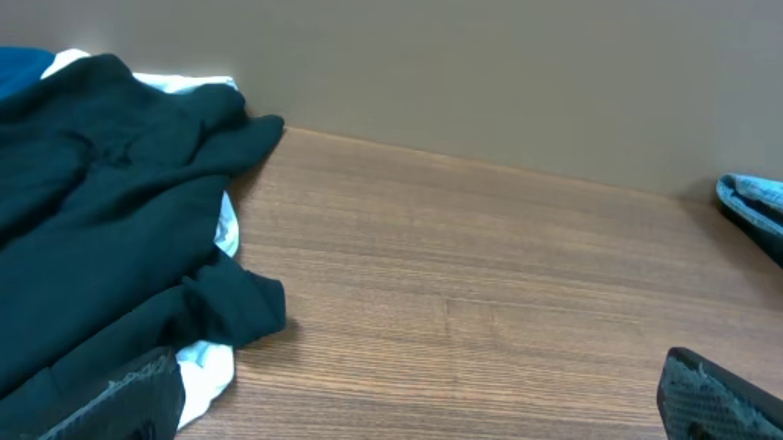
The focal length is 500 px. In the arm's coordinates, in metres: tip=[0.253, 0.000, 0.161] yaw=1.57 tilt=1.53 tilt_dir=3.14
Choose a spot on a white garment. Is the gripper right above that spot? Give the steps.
White garment: pixel (206, 358)
Spot straight below the gripper: below the image
Gap right in the image ~ -0.091 m
Gap up in the image ~ 0.137 m
Image right, in the arm's axes = (cos(yaw), sin(yaw)) = (cos(1.57), sin(1.57)) = (0.001, 1.000)
Image up, in the arm's axes = (-sin(yaw), cos(yaw)) = (-1.000, 0.001)
Move = gap right * image right + gap up * image up = -0.091 * (0.001, 1.000) + 0.137 * (-1.000, 0.001) = (-0.137, -0.091) m
Target = tip + move = (0.253, 0.000) + (-0.137, -0.091) = (0.116, -0.091) m
Distance to move = sqrt((-0.137)**2 + (-0.091)**2) = 0.164 m
Lined up (within 0.02 m)? 0.164 >= 0.02, so no
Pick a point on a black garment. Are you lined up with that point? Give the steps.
Black garment: pixel (87, 277)
Spot straight below the gripper: below the image
Gap right in the image ~ -0.159 m
Gap up in the image ~ 0.145 m
Image right, in the arm's axes = (cos(yaw), sin(yaw)) = (cos(1.57), sin(1.57)) = (0.001, 1.000)
Image up, in the arm's axes = (-sin(yaw), cos(yaw)) = (-1.000, 0.001)
Move = gap right * image right + gap up * image up = -0.159 * (0.001, 1.000) + 0.145 * (-1.000, 0.001) = (-0.145, -0.159) m
Target = tip + move = (0.253, 0.000) + (-0.145, -0.159) = (0.108, -0.159) m
Distance to move = sqrt((-0.145)**2 + (-0.159)**2) = 0.215 m
Lined up (within 0.02 m)? 0.215 >= 0.02, so no
